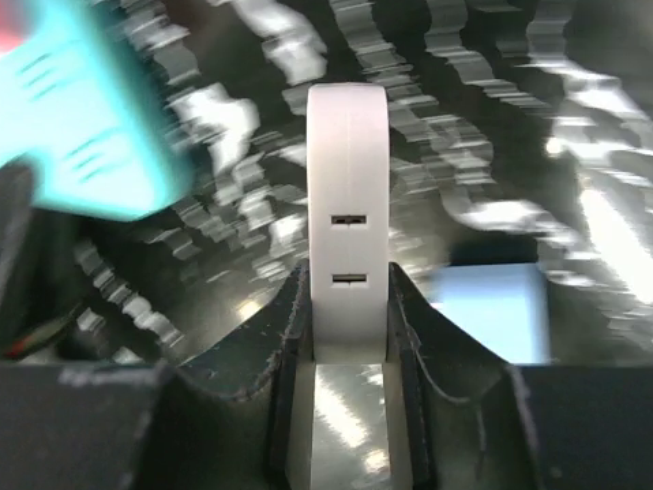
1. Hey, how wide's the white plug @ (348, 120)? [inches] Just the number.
0.6
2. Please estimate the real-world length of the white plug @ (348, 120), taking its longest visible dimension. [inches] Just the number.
2.4
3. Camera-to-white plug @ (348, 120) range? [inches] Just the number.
4.2
